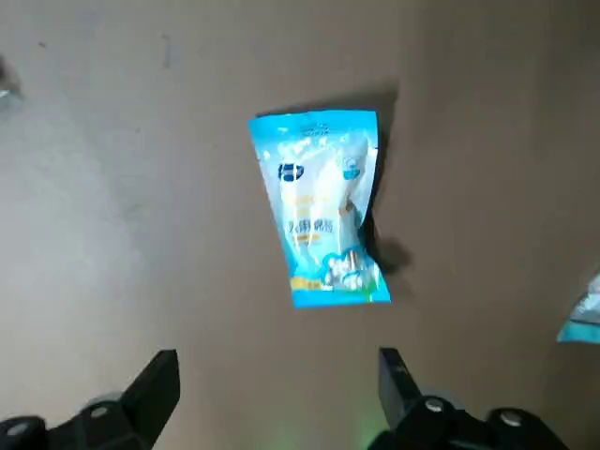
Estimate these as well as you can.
Question: Does the gap between the lens and the blue swab packet near (x=323, y=212) exceed 70 centimeters?
Answer: nope

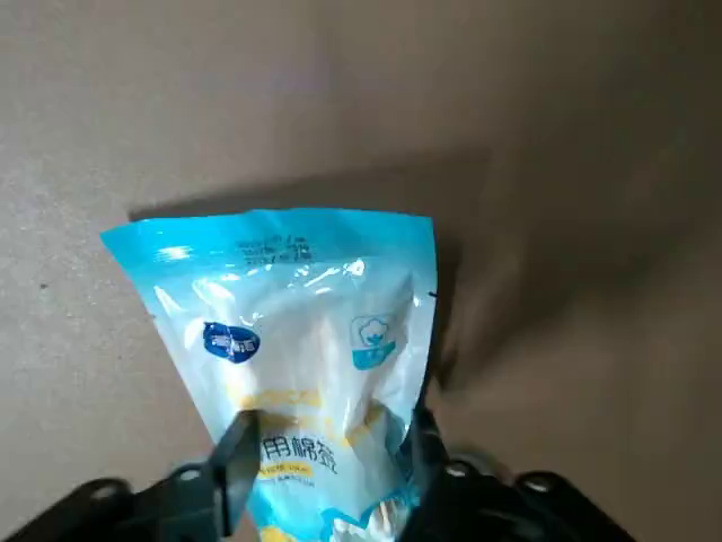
Question: Does the gap between the lens and the packet near (x=305, y=329) exceed 20 centimeters?
Answer: nope

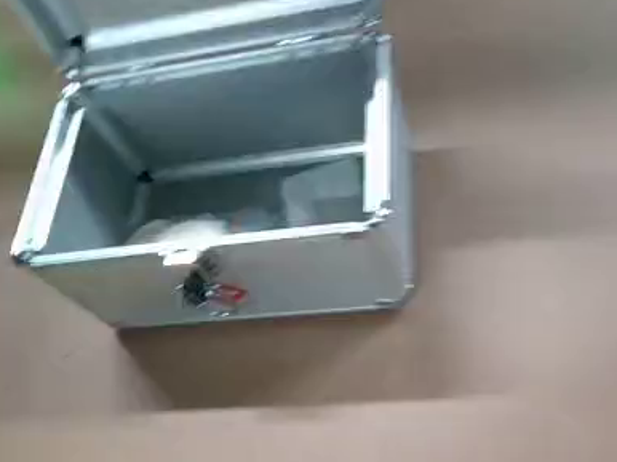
Question: Does the gap between the lens and the box near (x=222, y=275) exceed 80 centimeters?
Answer: nope

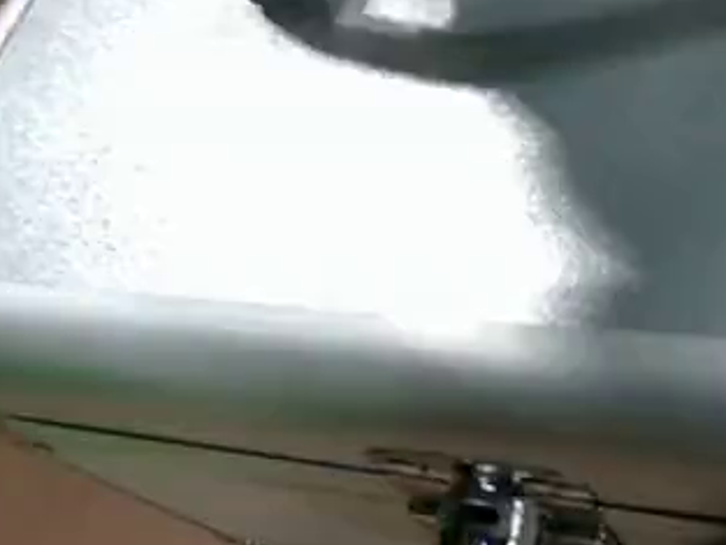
Question: Does the gap between the lens and the latch near (x=513, y=532) exceed 10 centimeters?
Answer: yep

